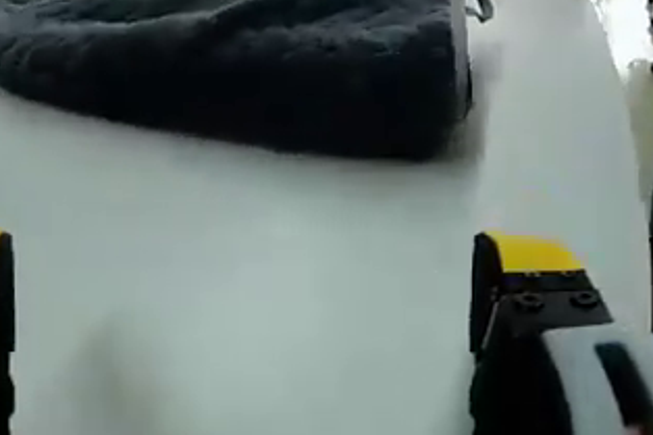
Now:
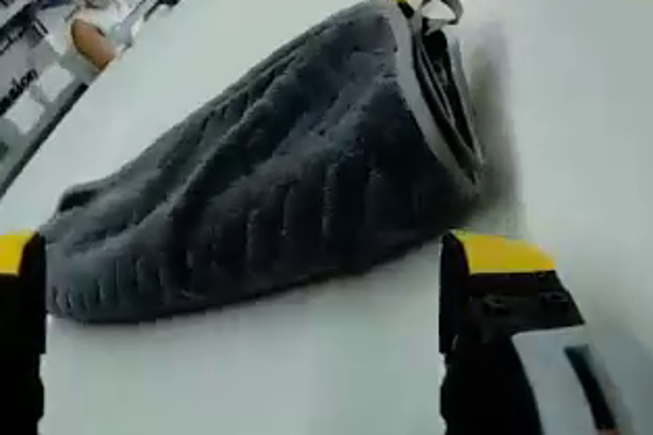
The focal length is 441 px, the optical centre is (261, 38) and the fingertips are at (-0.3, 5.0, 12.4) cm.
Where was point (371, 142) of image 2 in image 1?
[415, 52]
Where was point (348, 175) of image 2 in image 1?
[386, 67]
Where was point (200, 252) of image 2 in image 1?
[212, 67]
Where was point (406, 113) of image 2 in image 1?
[451, 49]
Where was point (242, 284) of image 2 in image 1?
[226, 116]
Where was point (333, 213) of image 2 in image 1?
[361, 89]
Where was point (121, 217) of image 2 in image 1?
[118, 10]
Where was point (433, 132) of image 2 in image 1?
[462, 77]
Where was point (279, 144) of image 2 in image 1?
[323, 19]
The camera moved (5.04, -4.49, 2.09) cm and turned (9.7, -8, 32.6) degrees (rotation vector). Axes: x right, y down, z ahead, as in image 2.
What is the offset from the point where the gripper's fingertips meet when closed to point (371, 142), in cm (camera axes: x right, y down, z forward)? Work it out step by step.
Same point in image 1: (415, 52)
Lens distortion: small
Without the rotation = (415, 52) rotated by (-9.7, 8, -32.6) degrees = (489, 17)
Shift in y = 17 - 142 = -125 px
Pixels from centre = 17 - 38 = -21 px
Depth = (focal length · move down - pixels from centre · move ahead) / shift = (441 · (-4.49) - (-21) · 2.09) / (-125) = (-1980.09 - (-43.89)) / (-125) = -1936.2 / (-125) = 15.5 cm
Right of the camera ≈ 4.0 cm
Down from the camera ≈ 3.8 cm
From the fingertips = (right, down, depth) - fingertips = (4.0, 3.8, 15.5) - (-0.3, 5.0, 12.4) = (4.3, -1.2, 3.1) cm
Between the fingers? no
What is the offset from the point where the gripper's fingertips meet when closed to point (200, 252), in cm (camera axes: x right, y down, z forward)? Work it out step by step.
Same point in image 1: (212, 67)
Lens distortion: large, but it has little effect on this depth
Without the rotation = (212, 67) rotated by (-9.7, 8, -32.6) degrees = (315, 145)
Shift in x = 315 - 200 = 115 px
Pixels from centre = 315 - 261 = 54 px
Depth = (focal length · move right - pixels from centre · move ahead) / shift = (441 · 5.04 - 54 · 2.09) / 115 = (2222.64 - 112.86) / 115 = 2109.78 / 115 = 18.3 cm
Right of the camera ≈ -2.8 cm
Down from the camera ≈ 9.8 cm
From the fingertips = (right, down, depth) - fingertips = (-2.8, 9.8, 18.3) - (-0.3, 5.0, 12.4) = (-2.5, 4.8, 5.9) cm
Between the fingers? no
